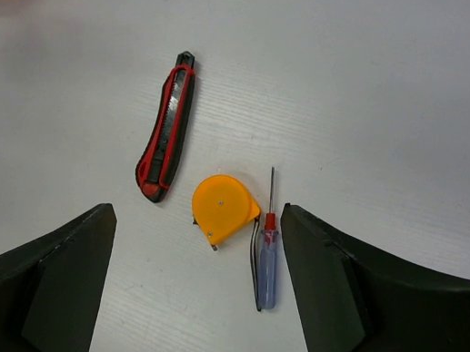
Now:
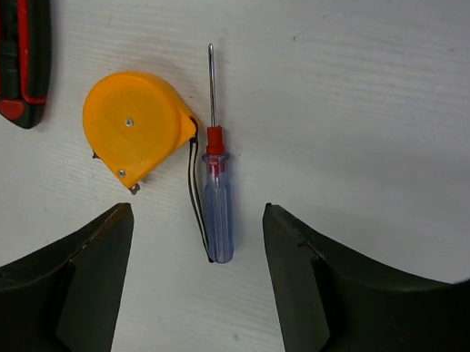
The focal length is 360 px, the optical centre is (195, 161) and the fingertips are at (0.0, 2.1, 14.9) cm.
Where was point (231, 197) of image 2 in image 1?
[277, 262]
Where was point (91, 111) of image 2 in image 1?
[198, 194]
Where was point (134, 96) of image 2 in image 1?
[225, 188]
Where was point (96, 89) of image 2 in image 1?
[204, 182]
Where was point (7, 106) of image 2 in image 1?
[148, 187]
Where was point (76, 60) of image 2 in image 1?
[193, 167]
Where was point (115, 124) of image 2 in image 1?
[212, 203]
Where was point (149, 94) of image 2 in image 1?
[235, 187]
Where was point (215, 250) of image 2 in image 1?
[262, 300]
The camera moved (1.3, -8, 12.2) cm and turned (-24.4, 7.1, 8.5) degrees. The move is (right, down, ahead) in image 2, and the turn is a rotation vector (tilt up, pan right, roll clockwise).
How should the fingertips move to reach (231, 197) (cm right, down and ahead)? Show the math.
Match in image 1: (277, 262)
Lens distortion: small
Corrected for the turn = (277, 262) rotated by (24.4, -7.1, -8.5) degrees = (232, 96)
Shift in y = 96 - 197 = -101 px
Pixels from centre = 96 - 161 = -65 px
Depth = (focal length * move down - pixels from centre * move ahead) / shift = (360 * (-8) - (-65) * 12.2) / (-101) = (-2880 - (-793)) / (-101) = -2087 / (-101) = 20.7 cm
Right of the camera = (x - centre x) * depth / focal length = (231 - 195) * 20.7 / 360 = 2.1 cm
Down from the camera = (y - centre y) * depth / focal length = (197 - 161) * 20.7 / 360 = 2.1 cm
Offset = (right, down, depth) - fingertips = (2.1, 2.1, 20.7) - (0.0, 2.1, 14.9) = (2.1, 0.0, 5.8) cm
Between the fingers? no
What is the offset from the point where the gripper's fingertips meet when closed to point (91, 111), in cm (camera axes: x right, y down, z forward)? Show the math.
Match in image 1: (198, 194)
Lens distortion: small
Corrected for the turn = (198, 194) rotated by (24.4, -7.1, -8.5) degrees = (145, 39)
Shift in y = 39 - 111 = -72 px
Pixels from centre = 39 - 161 = -122 px
Depth = (focal length * move down - pixels from centre * move ahead) / shift = (360 * (-8) - (-122) * 12.2) / (-72) = (-2880 - (-1488.4)) / (-72) = -1391.6 / (-72) = 19.3 cm
Right of the camera = (x - centre x) * depth / focal length = (91 - 195) * 19.3 / 360 = -5.6 cm
Down from the camera = (y - centre y) * depth / focal length = (111 - 161) * 19.3 / 360 = -2.7 cm
Offset = (right, down, depth) - fingertips = (-5.6, -2.7, 19.3) - (0.0, 2.1, 14.9) = (-5.6, -4.8, 4.4) cm
Between the fingers? no
